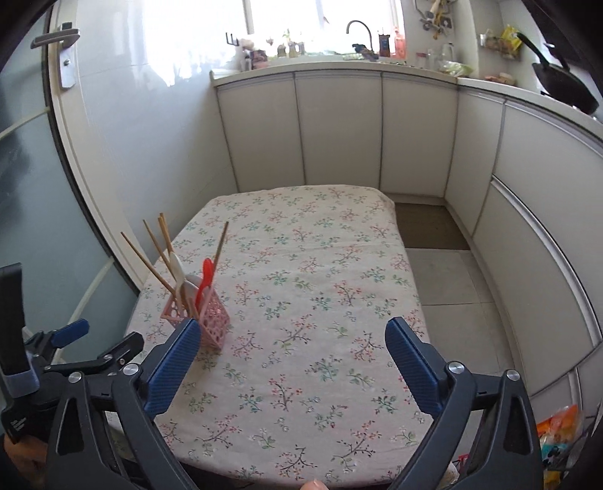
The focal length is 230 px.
Who's closer to the camera, the spot at pixel (320,161) or the spot at pixel (137,133)?
the spot at pixel (137,133)

Who's closer to the camera, the spot at pixel (306,138) or the spot at pixel (354,421)?
the spot at pixel (354,421)

Who's closer to the camera, the spot at pixel (433,201) or the spot at pixel (128,91)?
the spot at pixel (128,91)

Tell me the distance from the viewpoint to the spot at pixel (238,186).
around 130.9 centimeters

Please compute the straight-line distance between the spot at pixel (320,161) and the spot at pixel (238,186).
around 50.8 centimeters

Can you estimate how far the spot at pixel (354,421) is from the spot at pixel (306,138)?
around 114.0 centimeters

